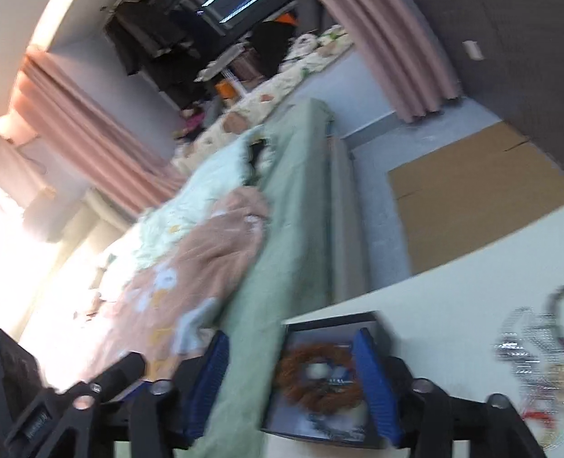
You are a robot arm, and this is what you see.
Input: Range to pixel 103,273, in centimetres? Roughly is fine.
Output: That's 136 cm.
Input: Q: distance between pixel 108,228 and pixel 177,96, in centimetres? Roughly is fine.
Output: The distance is about 131 cm.
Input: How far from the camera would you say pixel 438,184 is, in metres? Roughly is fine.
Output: I'd say 1.00 m.
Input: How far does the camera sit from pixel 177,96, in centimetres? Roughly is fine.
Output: Close to 197 cm.
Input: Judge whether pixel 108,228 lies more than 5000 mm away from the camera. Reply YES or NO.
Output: NO
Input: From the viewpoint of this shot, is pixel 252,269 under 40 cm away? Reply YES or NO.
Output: NO
